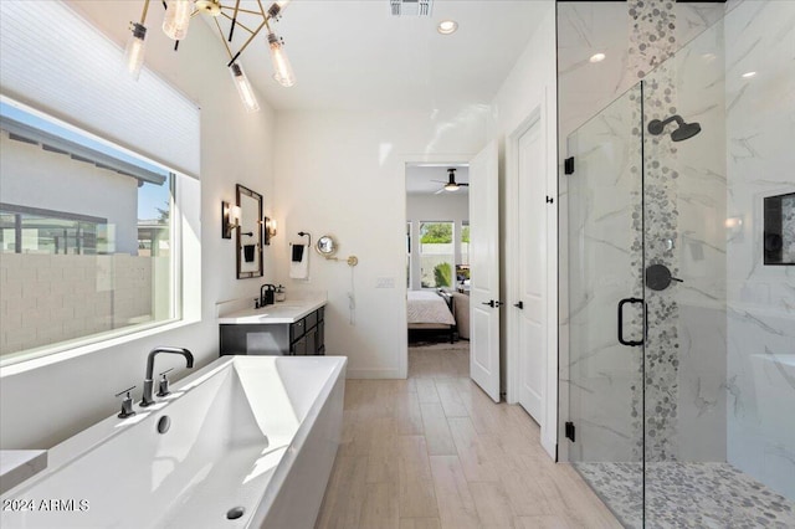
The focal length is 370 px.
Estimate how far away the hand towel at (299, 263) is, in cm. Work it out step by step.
Edge pixels: (300, 244), (298, 279)
True span: about 38.6 cm
Span in pixels = sqrt((300 - 298)^2 + (279 - 244)^2) = 35 px
Distance = focal length * true span / span in pixels = 370 * 38.6 / 35 = 408.1 cm
